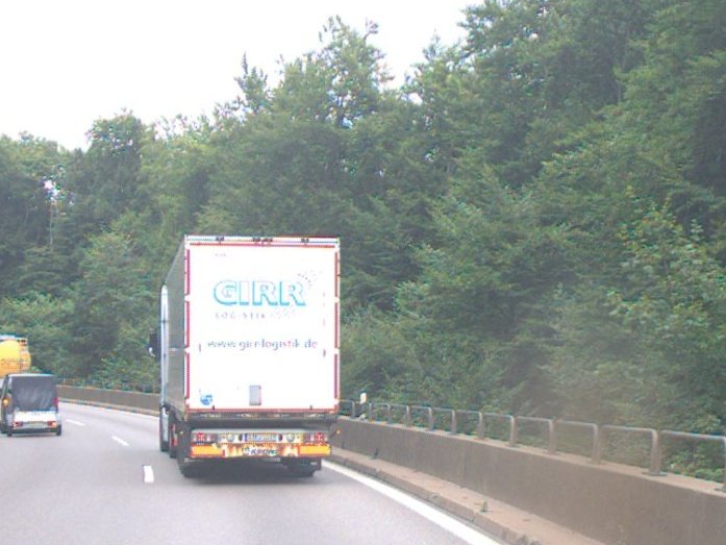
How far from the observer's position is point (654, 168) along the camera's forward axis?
136 feet

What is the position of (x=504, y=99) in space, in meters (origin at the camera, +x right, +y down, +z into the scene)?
(5.82, -6.71, 69.34)

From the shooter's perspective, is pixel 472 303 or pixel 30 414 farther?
pixel 472 303

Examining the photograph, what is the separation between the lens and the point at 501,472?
22.5 m

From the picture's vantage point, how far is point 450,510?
71.5 feet

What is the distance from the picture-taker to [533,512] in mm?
19745

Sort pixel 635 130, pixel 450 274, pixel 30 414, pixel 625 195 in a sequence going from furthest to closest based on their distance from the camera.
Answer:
pixel 450 274 > pixel 30 414 > pixel 635 130 > pixel 625 195

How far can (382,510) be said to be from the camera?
72.1 feet

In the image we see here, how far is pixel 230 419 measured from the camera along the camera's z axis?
26.8 metres

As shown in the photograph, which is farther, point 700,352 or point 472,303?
point 472,303

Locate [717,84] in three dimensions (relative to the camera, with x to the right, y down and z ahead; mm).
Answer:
(7358, -3705, 35080)

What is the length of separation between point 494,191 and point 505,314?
4.97 m

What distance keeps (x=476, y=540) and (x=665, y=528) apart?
3.47 metres

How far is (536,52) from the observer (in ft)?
196

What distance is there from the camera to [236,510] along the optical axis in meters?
21.8

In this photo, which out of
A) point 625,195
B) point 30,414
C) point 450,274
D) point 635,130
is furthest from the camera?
point 450,274

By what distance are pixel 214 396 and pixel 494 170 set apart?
41.6 meters

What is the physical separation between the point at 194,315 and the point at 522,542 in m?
10.7

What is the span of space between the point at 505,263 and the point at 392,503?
39.2 metres

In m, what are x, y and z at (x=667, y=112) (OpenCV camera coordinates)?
(7.62, -3.81, 42.37)

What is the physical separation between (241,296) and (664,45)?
2174cm

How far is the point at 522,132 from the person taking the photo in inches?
2682
